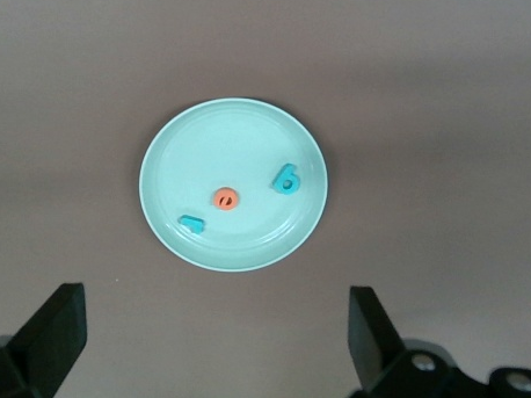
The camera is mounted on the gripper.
[request] How far does the blue plate at (241, 147) lie from the point of view of this shot? In mm, please. Leave out the unit.
[reply] 482
[request] For a two-finger grasp, how wide is the blue plate at (241, 147)? In mm, please. Leave out the unit.
[reply] 197
